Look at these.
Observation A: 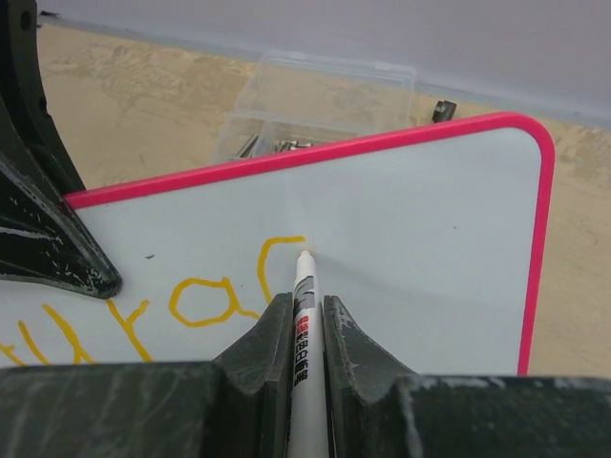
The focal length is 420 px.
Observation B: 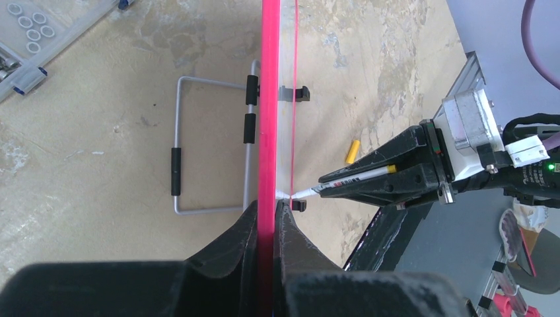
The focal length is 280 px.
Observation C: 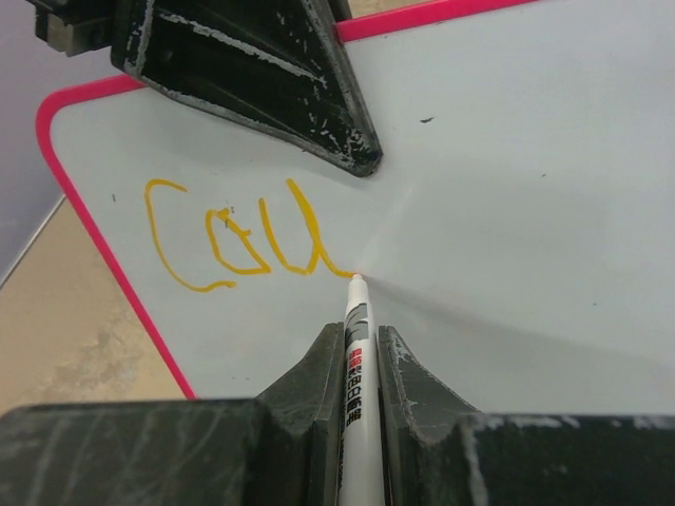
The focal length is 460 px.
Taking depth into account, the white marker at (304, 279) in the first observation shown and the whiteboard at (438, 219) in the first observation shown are 7 centimeters apart.
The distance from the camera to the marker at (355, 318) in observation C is 14 centimeters.
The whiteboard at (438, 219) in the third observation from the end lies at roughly 19 centimeters from the camera.
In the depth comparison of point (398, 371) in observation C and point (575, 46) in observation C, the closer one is point (398, 371) in observation C.
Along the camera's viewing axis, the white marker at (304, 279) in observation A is 16 centimeters out.
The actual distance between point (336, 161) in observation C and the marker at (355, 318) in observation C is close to 6 centimeters.
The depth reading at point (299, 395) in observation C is 9 centimeters.
